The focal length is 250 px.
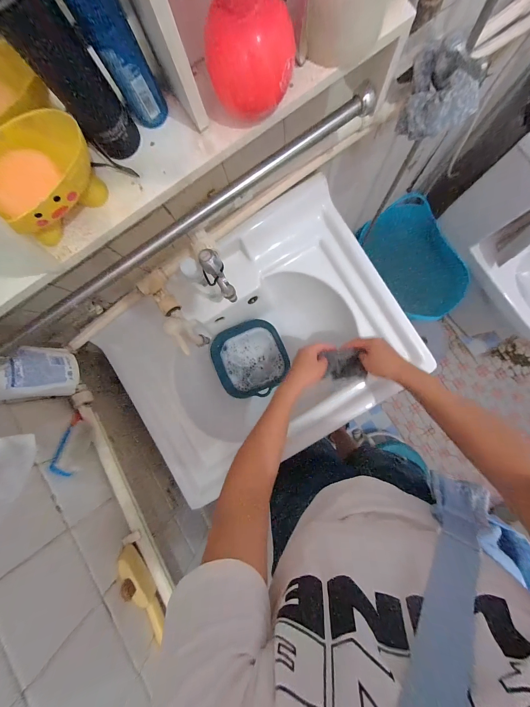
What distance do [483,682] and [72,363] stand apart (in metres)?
0.63

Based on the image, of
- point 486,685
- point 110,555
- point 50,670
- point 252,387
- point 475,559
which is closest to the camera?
point 486,685

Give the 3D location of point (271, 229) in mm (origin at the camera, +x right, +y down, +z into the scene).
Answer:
(14, -276, 563)

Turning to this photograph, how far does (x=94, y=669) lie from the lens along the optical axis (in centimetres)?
32.0

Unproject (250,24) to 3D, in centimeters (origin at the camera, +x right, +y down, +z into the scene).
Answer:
(-1.1, -24.2, 18.5)

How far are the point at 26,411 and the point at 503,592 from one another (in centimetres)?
67.0

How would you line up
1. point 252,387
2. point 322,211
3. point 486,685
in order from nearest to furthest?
1. point 486,685
2. point 322,211
3. point 252,387

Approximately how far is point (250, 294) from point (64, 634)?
61.1 cm

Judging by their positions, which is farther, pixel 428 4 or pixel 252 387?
pixel 252 387

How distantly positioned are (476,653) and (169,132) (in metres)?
0.49

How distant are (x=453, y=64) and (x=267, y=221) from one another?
34.0cm

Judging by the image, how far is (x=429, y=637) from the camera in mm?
185

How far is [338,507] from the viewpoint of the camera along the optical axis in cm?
35.4

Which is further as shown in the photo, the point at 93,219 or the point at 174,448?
the point at 174,448

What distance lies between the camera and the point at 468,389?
50.07 inches

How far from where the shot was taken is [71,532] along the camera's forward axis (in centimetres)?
39.0

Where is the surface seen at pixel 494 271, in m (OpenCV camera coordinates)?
(0.802, -0.287, 0.880)

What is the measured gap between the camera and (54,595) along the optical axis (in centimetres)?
33.4

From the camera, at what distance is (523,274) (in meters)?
1.04

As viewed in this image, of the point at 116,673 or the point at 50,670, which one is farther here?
the point at 116,673

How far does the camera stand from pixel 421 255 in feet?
3.51

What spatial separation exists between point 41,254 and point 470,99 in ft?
1.83

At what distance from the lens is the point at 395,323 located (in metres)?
0.53
